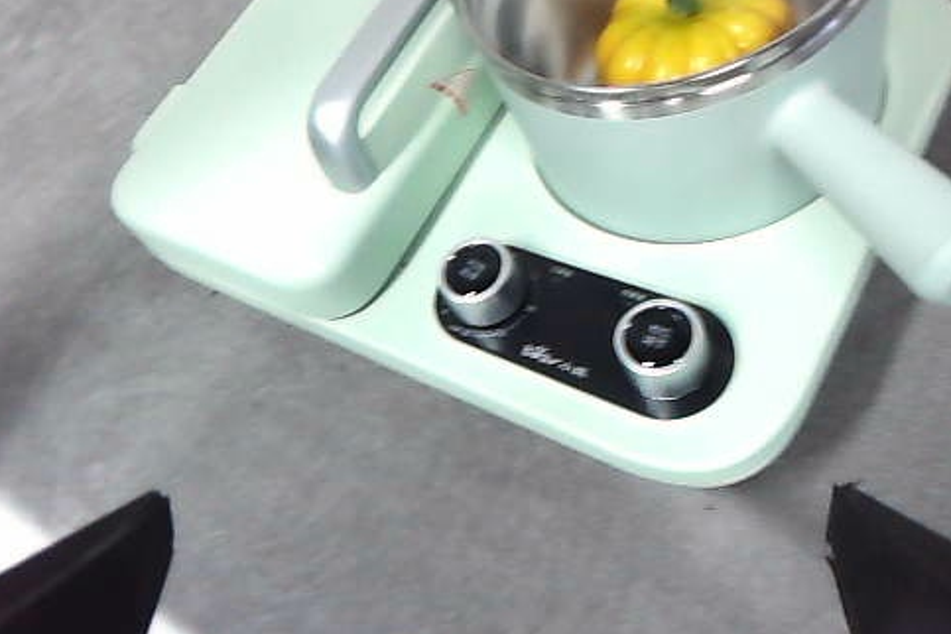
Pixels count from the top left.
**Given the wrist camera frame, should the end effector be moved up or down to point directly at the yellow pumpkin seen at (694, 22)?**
Up.

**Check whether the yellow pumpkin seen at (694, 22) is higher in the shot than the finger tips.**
Yes.

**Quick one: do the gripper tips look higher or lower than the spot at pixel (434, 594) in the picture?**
Higher.

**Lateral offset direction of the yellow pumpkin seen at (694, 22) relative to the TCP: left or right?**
Right.

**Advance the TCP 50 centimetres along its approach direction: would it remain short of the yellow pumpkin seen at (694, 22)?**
No.

